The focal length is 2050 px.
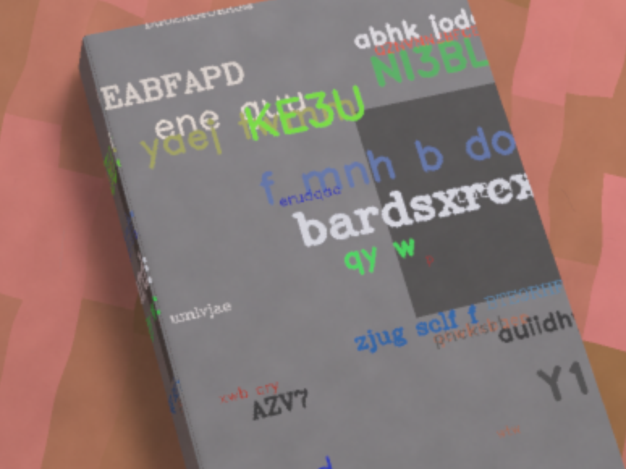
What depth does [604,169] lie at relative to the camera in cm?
78.7

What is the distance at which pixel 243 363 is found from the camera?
70.8cm

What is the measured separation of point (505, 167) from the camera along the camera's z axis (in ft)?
2.458

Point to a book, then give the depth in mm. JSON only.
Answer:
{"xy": [346, 287], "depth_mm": 724}

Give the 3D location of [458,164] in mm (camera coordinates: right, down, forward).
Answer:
(53, -26, 747)

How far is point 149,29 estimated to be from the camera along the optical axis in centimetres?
74.5

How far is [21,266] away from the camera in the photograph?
73.6cm

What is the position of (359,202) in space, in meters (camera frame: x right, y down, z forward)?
(0.017, -0.011, 0.735)

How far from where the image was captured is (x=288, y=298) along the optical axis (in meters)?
0.719

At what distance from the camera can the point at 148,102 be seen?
735 millimetres

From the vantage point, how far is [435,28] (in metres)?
0.764
